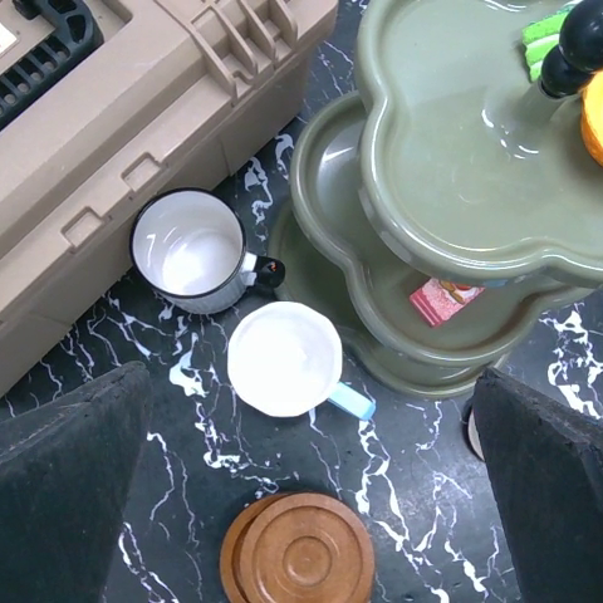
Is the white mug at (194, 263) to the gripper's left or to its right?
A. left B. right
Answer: A
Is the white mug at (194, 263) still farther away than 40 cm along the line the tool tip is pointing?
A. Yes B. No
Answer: B
